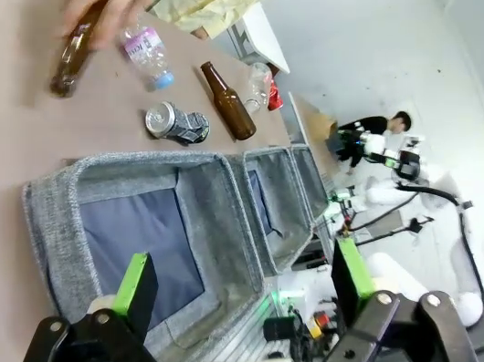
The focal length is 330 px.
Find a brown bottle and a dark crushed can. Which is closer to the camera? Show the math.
Brown bottle: pixel (226, 100), depth ~ 69.1 cm
Dark crushed can: pixel (165, 121), depth ~ 46.6 cm
Depths: 46.6 < 69.1
Closer: dark crushed can
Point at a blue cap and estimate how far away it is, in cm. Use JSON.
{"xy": [163, 80], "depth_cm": 50.5}
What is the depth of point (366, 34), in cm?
324.1
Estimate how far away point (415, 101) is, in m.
2.971
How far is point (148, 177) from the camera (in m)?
0.433
